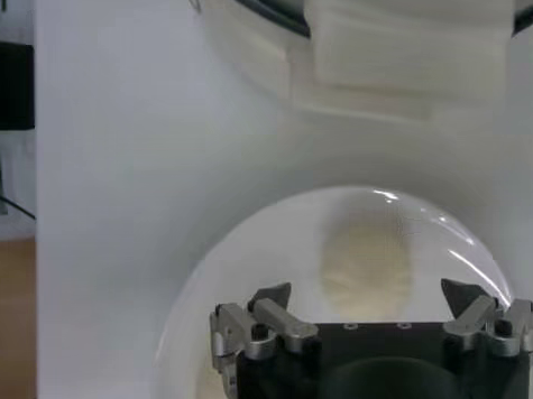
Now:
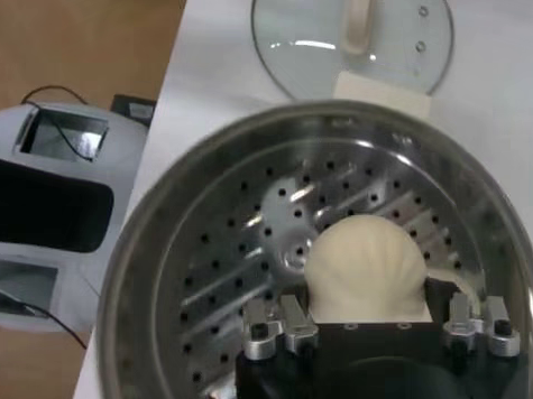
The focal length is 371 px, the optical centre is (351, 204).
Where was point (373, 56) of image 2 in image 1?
out of view
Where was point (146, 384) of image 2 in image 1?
out of view
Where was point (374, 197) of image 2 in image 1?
out of view
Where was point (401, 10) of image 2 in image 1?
out of view
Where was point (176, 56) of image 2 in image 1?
out of view
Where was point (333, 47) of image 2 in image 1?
out of view
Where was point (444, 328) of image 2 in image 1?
on the gripper
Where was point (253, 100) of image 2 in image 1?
out of view
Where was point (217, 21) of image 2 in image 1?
out of view
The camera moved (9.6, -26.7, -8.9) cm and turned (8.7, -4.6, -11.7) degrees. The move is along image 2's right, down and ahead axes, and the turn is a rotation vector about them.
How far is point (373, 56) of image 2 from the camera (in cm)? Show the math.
Match in image 1: out of view, so can't triangulate
Depth ≈ 50.7 cm
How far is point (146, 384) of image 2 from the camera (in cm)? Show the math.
Match in image 1: out of view, so can't triangulate
Depth ≈ 26.2 cm
